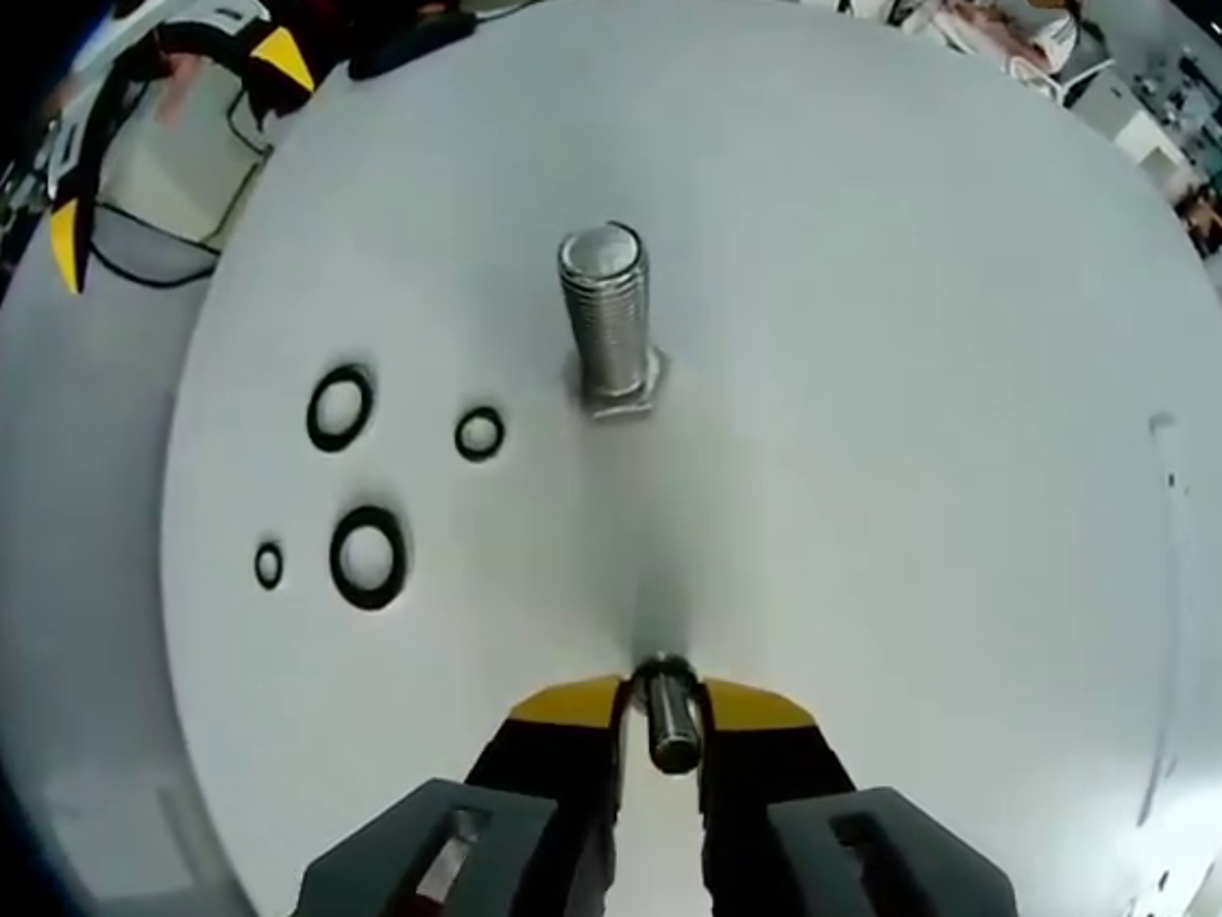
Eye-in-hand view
> Towing the small washer @ column 327, row 441 and the large silver bolt @ column 604, row 260 away from the lens together, is the small washer @ column 327, row 441 the trailing one?
no
> Going straight to the small washer @ column 327, row 441 from the large silver bolt @ column 604, row 260, does the wrist move toward the image's left or right side?
left
> Suppose a person claims the small washer @ column 327, row 441 is closer to the lens than the large silver bolt @ column 604, row 260. Is that person wrong or right?
wrong
> After a pan to centre the small washer @ column 327, row 441 that goes twice as far as needed, on which side of centre does the small washer @ column 327, row 441 end up, right or left?
right
